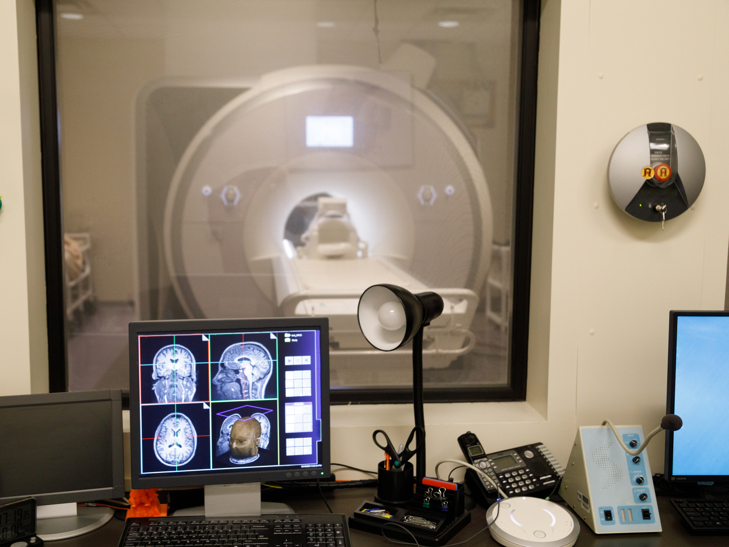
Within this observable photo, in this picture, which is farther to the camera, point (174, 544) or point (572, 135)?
point (572, 135)

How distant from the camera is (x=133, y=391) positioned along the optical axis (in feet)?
4.64

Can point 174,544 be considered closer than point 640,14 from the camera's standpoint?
Yes

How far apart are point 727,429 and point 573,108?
94cm

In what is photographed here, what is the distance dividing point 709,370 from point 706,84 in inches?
32.2

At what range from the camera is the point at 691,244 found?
1.71 meters

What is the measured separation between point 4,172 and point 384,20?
1155 mm

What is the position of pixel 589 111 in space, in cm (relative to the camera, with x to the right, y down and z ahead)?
(64, -46, 166)

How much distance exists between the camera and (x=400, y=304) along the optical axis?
56.4 inches

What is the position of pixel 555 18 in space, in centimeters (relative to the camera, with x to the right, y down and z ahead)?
(55, -74, 168)

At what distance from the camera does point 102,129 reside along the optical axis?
174 cm

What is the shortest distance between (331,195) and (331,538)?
98 centimetres

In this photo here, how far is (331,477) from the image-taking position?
1669 mm

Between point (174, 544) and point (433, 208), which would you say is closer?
point (174, 544)

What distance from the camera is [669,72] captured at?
5.44ft

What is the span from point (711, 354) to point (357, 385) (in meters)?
0.99

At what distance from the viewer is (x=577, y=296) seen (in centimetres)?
170

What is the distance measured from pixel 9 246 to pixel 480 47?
147 centimetres

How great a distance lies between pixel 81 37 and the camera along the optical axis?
171 cm

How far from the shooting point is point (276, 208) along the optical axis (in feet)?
5.92

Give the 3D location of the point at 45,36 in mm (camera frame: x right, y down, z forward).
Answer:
(-914, -678, 1682)
